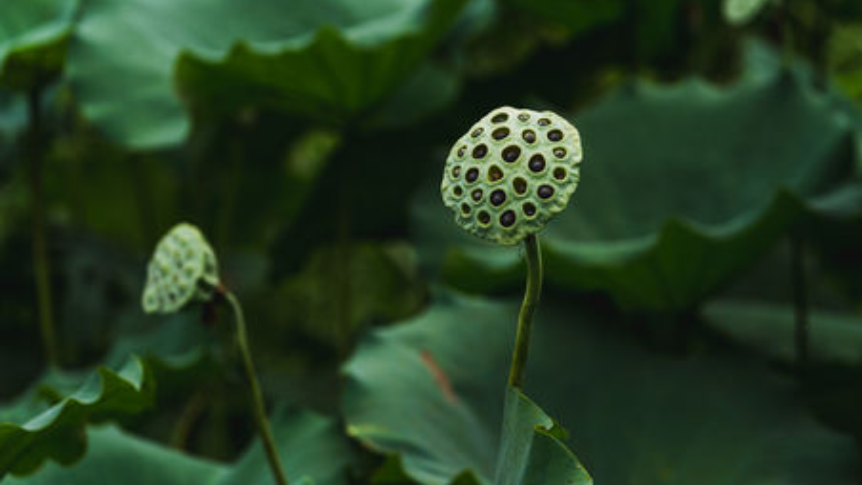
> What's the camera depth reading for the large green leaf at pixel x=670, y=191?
182cm
